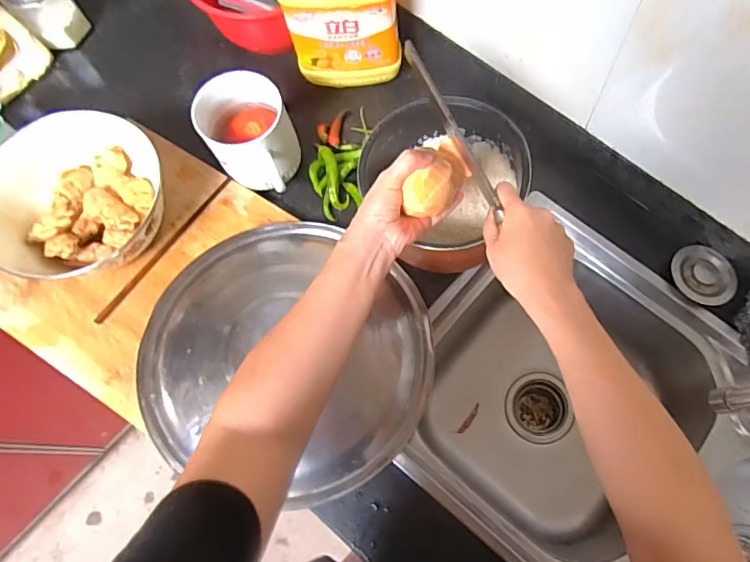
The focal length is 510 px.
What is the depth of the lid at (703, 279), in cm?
66.8
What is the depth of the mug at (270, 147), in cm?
65.6
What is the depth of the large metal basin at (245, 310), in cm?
63.0
